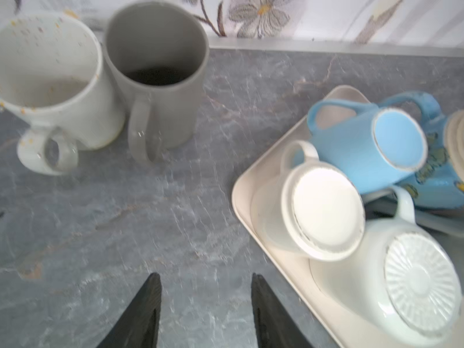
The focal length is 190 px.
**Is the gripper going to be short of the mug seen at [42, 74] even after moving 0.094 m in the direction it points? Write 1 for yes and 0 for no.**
1

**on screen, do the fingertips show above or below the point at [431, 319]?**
above

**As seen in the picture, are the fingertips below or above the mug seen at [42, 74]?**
below

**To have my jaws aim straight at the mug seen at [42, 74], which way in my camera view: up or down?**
up

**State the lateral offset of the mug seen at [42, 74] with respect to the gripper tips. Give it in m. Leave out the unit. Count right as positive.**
-0.168

